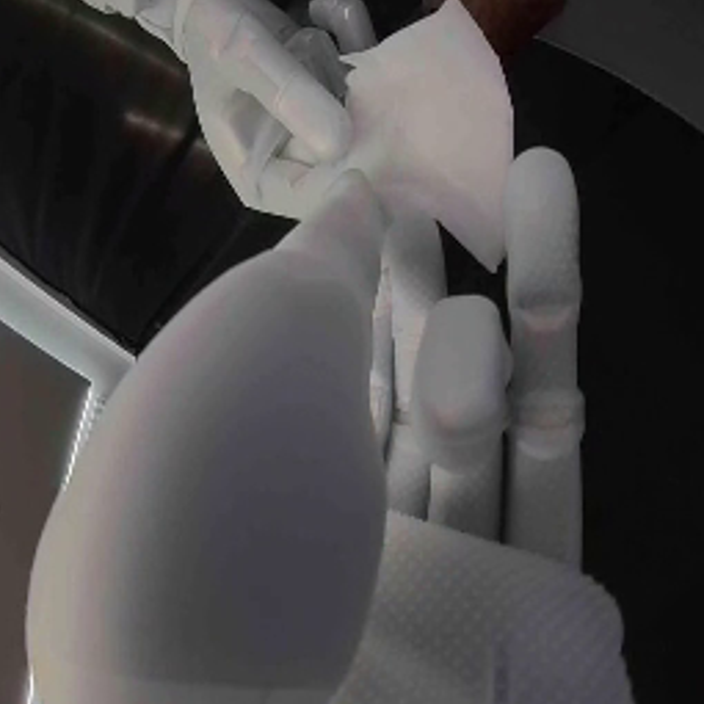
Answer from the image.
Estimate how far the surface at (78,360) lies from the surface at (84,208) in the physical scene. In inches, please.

20.4 inches

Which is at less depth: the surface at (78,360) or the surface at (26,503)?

The surface at (26,503)

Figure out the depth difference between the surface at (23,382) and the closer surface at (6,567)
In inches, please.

10.4 inches

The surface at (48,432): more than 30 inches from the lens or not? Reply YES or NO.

YES

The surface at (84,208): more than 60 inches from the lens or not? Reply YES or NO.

NO

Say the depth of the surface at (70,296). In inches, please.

52.1 inches

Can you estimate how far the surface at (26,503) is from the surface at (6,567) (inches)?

7.6 inches

